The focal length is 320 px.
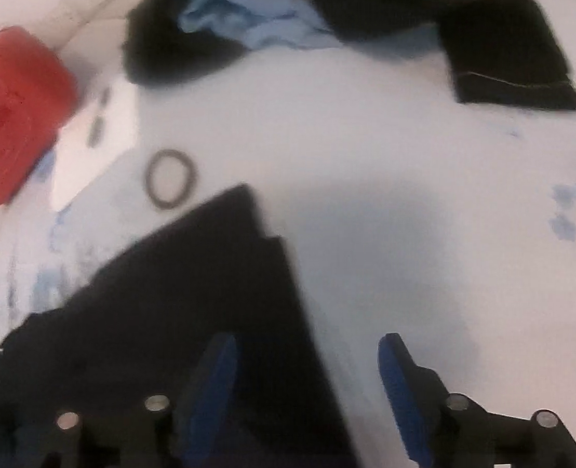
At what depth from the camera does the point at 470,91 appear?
0.577 feet

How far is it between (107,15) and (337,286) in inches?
26.41

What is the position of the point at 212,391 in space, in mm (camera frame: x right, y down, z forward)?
(-24, 48, 89)

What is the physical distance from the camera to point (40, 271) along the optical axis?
1.017 feet

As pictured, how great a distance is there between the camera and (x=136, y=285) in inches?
8.86

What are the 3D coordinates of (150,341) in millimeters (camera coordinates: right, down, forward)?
(-96, 72, 201)

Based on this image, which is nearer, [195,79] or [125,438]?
[125,438]

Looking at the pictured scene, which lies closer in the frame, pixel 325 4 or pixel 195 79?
pixel 325 4

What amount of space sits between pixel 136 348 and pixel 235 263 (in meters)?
0.10

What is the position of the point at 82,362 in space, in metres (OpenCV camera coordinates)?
(-0.178, 0.104, 0.219)

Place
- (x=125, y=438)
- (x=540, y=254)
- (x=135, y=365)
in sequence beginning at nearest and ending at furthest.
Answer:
(x=125, y=438)
(x=540, y=254)
(x=135, y=365)

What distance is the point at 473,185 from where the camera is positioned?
6.29 inches

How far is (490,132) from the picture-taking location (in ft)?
0.55

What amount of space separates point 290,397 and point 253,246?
3.61 inches

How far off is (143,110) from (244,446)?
0.34m

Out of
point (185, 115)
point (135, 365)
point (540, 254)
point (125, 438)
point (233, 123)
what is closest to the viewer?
point (125, 438)

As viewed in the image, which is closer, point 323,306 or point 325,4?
point 323,306

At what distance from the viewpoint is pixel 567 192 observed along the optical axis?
0.13m

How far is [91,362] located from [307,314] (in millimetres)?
190

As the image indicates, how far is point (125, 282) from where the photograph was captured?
231 millimetres

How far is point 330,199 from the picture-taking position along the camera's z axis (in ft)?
0.63

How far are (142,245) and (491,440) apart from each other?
0.25 metres

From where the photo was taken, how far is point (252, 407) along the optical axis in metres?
0.16
